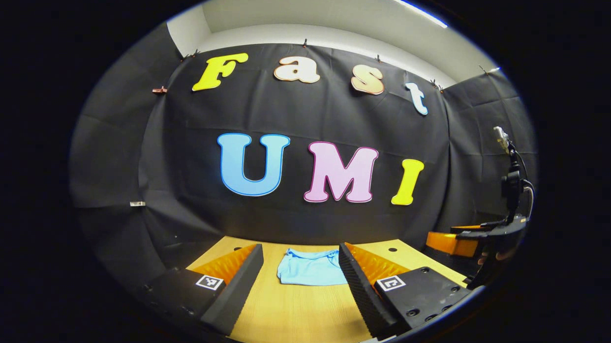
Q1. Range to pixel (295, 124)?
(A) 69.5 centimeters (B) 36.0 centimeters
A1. (A) 69.5 centimeters

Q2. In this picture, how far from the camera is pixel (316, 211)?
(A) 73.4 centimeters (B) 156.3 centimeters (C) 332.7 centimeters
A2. (A) 73.4 centimeters

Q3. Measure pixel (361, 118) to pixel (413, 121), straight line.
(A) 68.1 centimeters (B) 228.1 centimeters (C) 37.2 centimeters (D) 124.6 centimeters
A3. (C) 37.2 centimeters

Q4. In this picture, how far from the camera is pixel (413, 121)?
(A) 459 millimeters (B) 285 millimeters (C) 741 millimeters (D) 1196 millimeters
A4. (C) 741 millimeters

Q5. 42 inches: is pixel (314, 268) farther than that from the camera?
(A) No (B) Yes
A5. (A) No

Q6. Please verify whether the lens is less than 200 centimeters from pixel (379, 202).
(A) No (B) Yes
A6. (B) Yes

